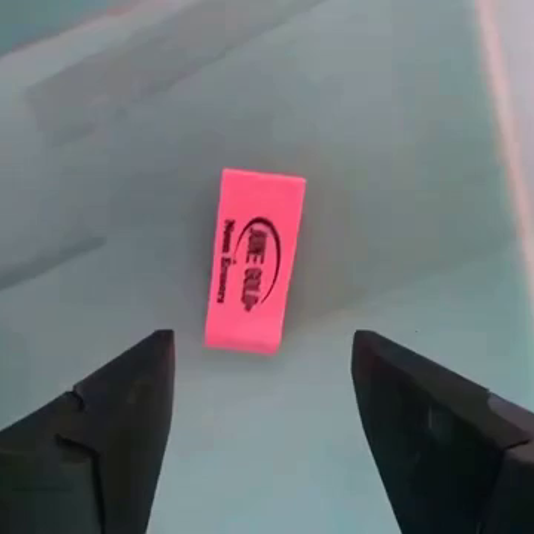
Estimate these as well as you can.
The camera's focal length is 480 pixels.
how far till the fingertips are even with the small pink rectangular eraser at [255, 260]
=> roughly 1.8 cm
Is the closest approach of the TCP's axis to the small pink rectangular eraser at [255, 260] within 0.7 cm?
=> no
